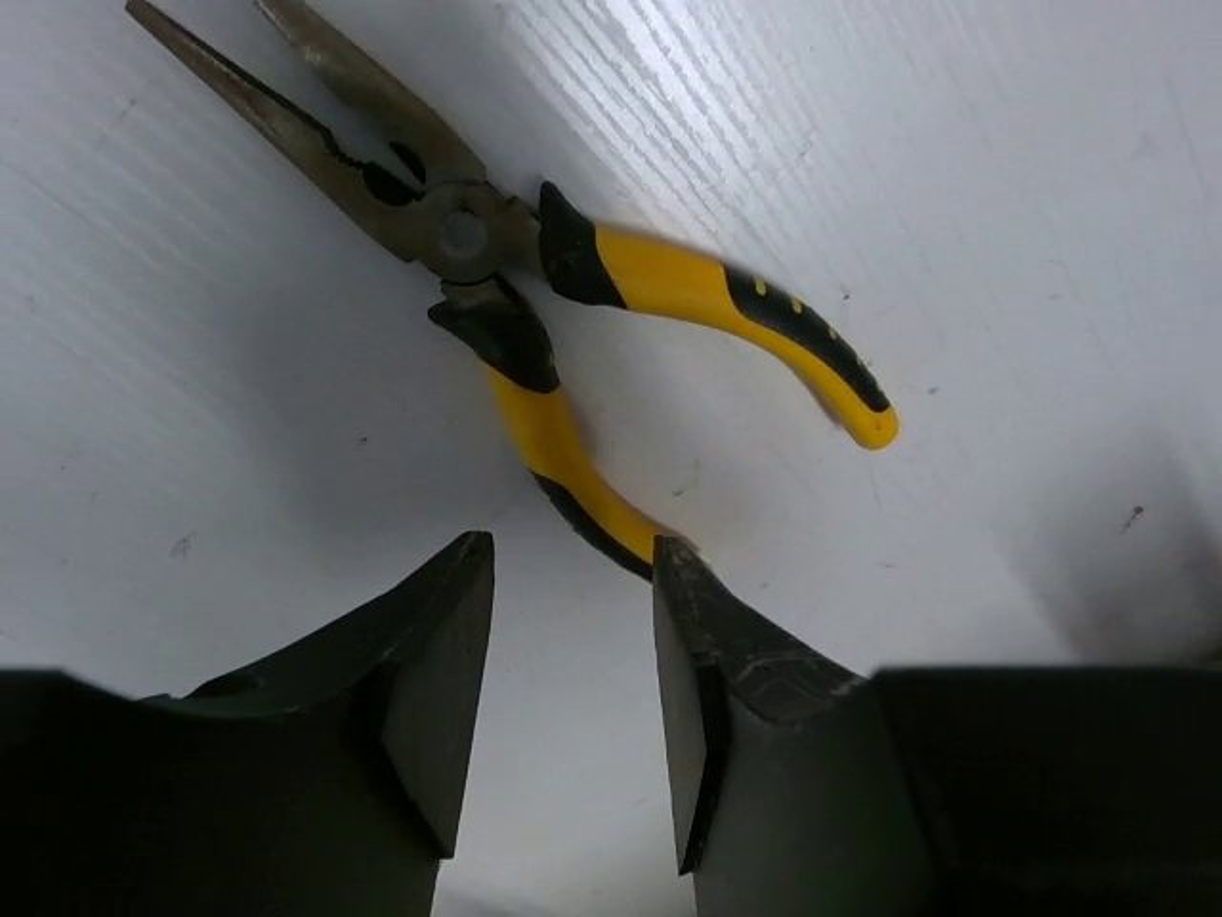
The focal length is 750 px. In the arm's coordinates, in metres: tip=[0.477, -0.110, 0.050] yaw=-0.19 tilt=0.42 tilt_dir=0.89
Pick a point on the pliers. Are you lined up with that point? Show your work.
Pliers: at (434, 214)
Going straight down, the gripper lands at: (553, 491)
Error right in the picture ~ -0.020 m
Error up in the picture ~ 0.060 m
Picture right, in the arm's axes = (cos(yaw), sin(yaw)) = (cos(-0.19), sin(-0.19)) = (0.982, -0.189)
Picture up, in the arm's axes = (-sin(yaw), cos(yaw)) = (0.189, 0.982)
Move = error right * picture right + error up * picture up = -0.020 * (0.982, -0.189) + 0.060 * (0.189, 0.982) = (-0.008, 0.063) m
Target = tip + move = (0.477, -0.110) + (-0.008, 0.063) = (0.469, -0.047) m
Length of the move = sqrt((-0.008)**2 + 0.063**2) = 0.064 m
Lined up (within 0.02 m)? 0.064 >= 0.02, so no
